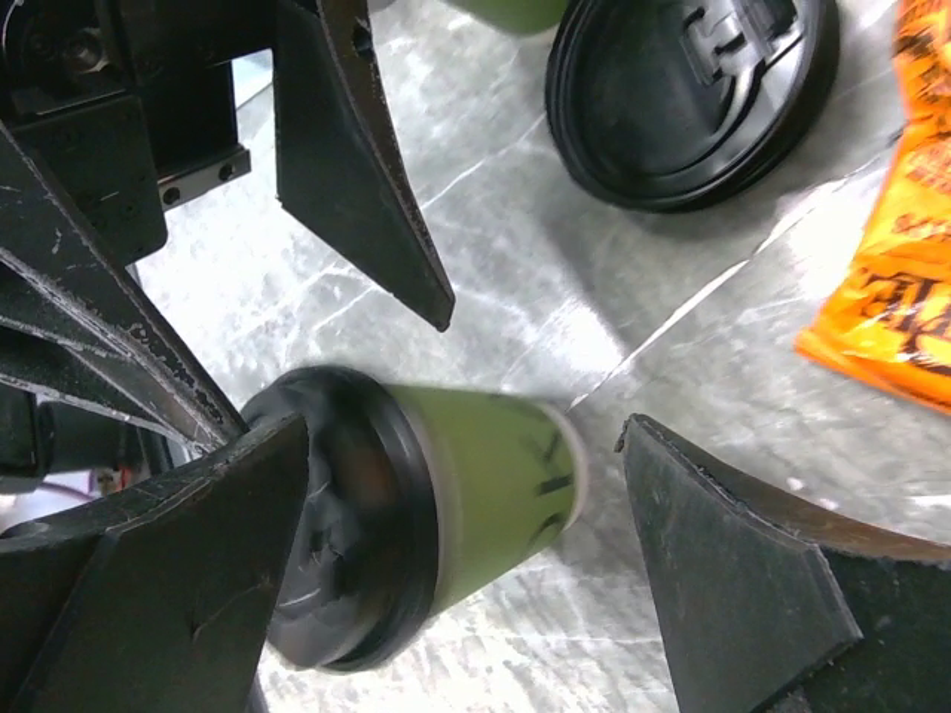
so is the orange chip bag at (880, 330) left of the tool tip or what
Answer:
no
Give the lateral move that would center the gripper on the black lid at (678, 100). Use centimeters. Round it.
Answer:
7 cm to the right
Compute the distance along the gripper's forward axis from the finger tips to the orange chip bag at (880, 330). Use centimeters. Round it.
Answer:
3 cm
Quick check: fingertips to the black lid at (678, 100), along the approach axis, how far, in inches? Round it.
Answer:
4 in
